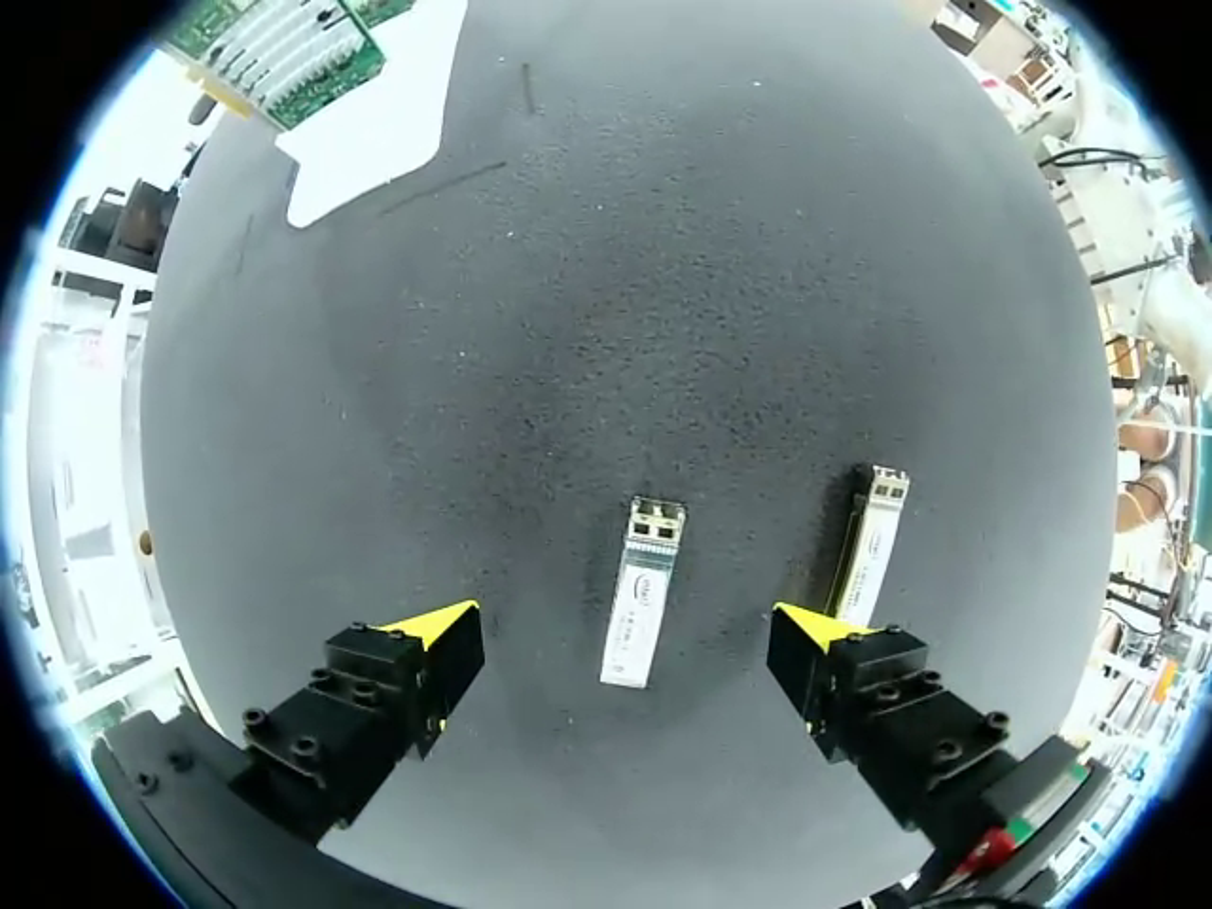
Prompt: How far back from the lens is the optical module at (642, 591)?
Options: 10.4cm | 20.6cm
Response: 10.4cm

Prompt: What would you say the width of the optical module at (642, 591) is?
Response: 1.4cm.

